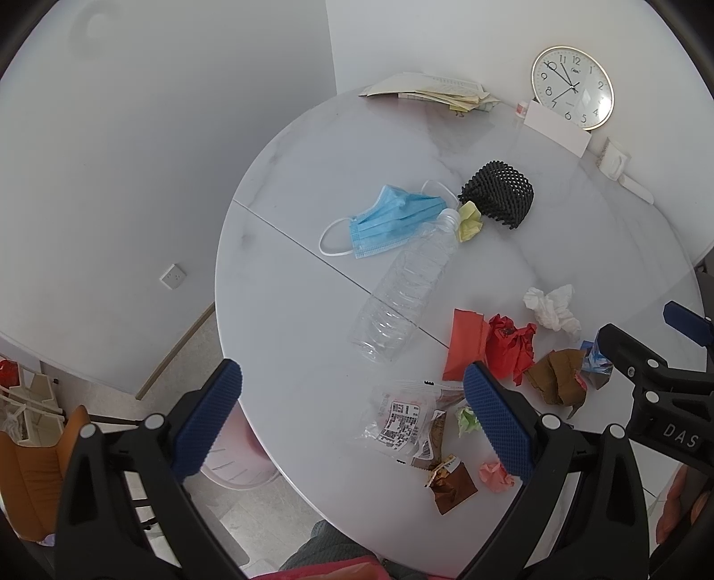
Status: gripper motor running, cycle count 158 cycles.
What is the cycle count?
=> 158 cycles
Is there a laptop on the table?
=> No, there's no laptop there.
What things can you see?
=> A round white table with a clock, papers, a face mask, a plastic bottle, a black mesh object, a clear bag and crumpled wrappers and paper, plus a brown chair and a pink bin-like object below.
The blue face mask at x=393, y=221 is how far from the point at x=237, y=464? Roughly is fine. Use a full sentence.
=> The estimated distance from the blue face mask at x=393, y=221 to the point at x=237, y=464 is 626 mm.
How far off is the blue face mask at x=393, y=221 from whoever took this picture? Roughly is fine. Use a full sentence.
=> In this image, the depth of the blue face mask at x=393, y=221 is roughly 348 mm.
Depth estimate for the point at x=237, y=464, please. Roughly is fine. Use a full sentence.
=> The point at x=237, y=464 has a depth from the camera of 518 mm.
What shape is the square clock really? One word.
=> Round
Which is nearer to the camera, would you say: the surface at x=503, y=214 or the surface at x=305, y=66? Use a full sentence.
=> Looking at the surface at x=503, y=214 and the surface at x=305, y=66, the camera sits closer to the surface at x=503, y=214.
